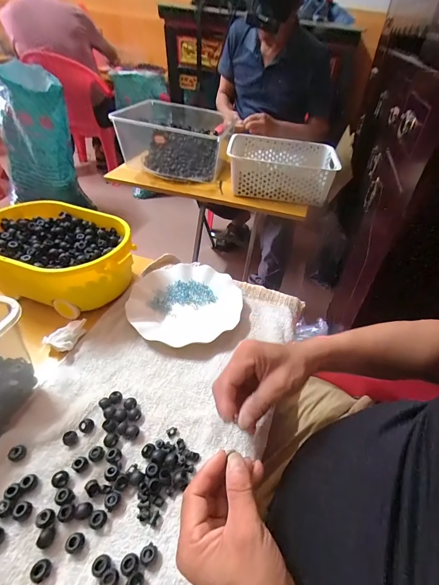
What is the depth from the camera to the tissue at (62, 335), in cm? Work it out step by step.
Edge pixels: (42, 344), (86, 319)
True span across the view: about 7.4 cm
Apparent span = sqrt((86 - 42)^2 + (344 - 319)^2) = 51 px
Focal length: about 300 px
Depth = focal length * true span / apparent span = 300 * 7.4 / 51 = 43.5 cm
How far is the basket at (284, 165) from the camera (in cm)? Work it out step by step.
Edge pixels: (226, 153), (341, 168)
True span across the view: about 35.0 cm
Apparent span = sqrt((341 - 226)^2 + (168 - 153)^2) = 116 px
Depth = focal length * true span / apparent span = 300 * 35.0 / 116 = 90.5 cm
